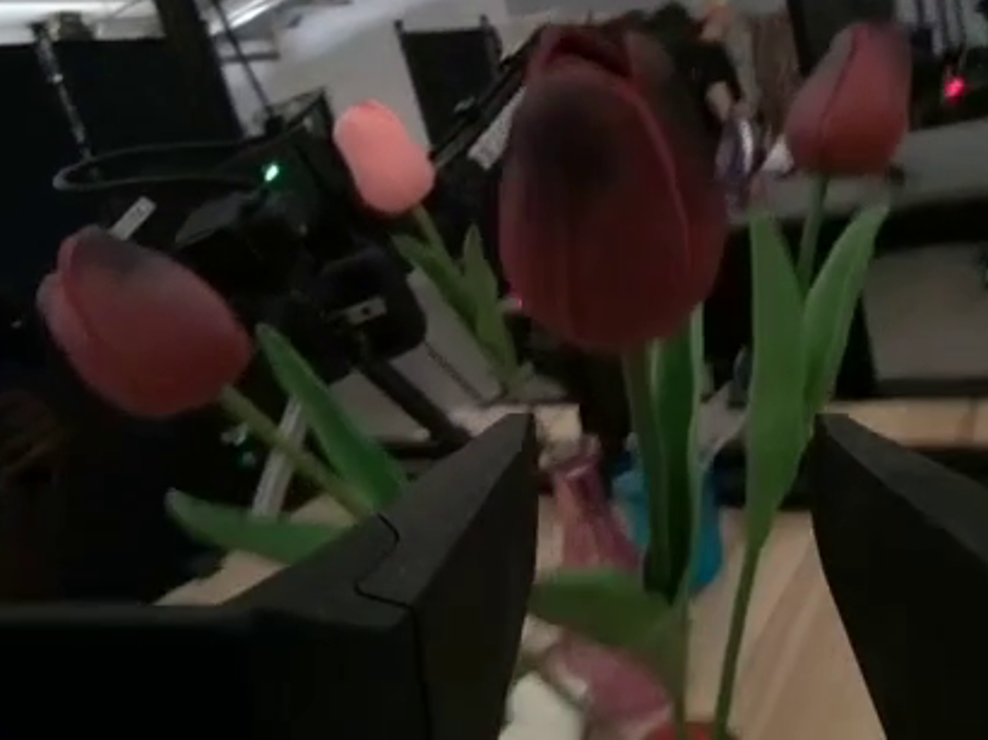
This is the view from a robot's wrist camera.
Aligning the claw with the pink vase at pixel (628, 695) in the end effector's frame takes 2 millimetres to the right and 280 millimetres down.
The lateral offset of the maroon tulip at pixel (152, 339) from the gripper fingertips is 107 millimetres to the left.
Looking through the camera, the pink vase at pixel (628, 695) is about 412 millimetres away.
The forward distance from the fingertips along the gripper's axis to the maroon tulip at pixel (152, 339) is 56 millimetres.
